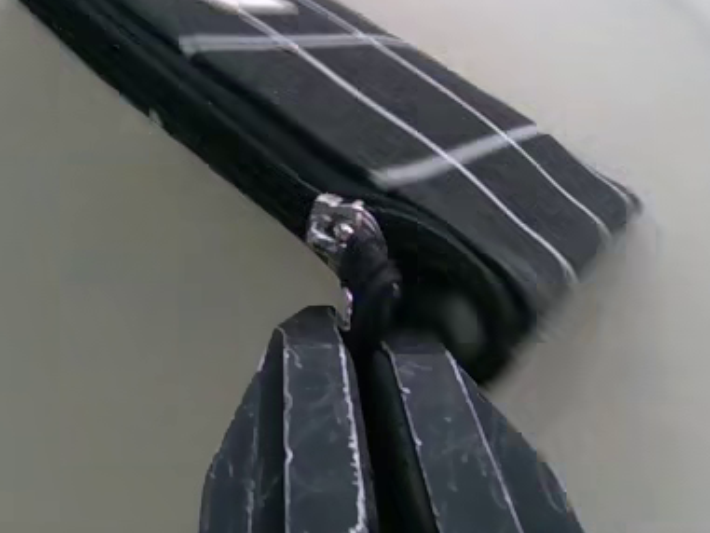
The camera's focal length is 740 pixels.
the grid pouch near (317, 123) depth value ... 0.11 metres
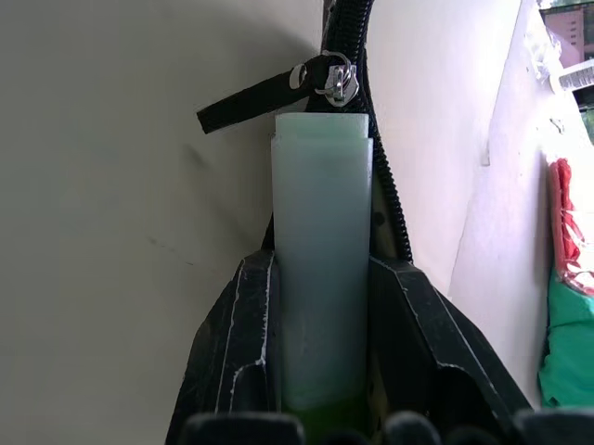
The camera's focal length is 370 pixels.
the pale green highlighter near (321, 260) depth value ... 0.08 metres
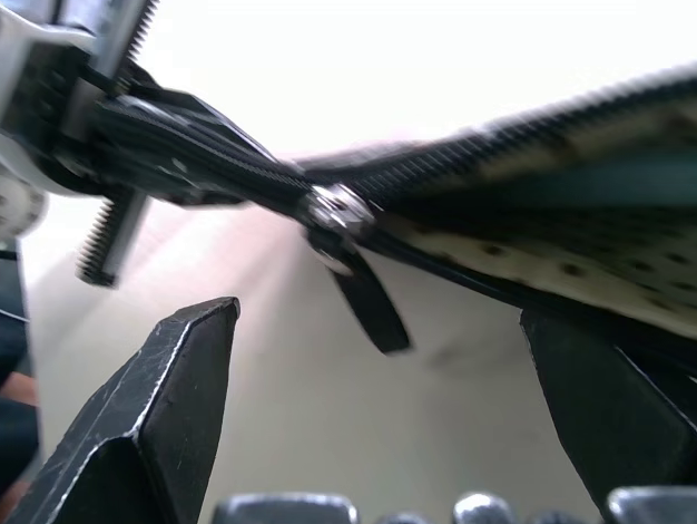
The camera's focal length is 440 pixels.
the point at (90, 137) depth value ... 0.14 metres
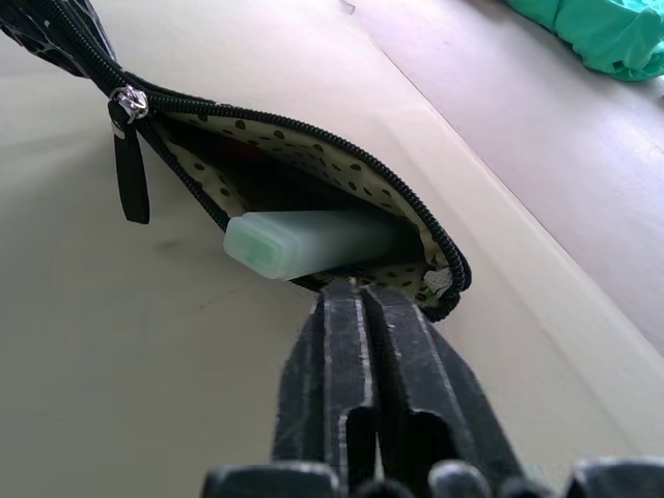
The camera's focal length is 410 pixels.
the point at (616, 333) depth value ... 0.23 metres
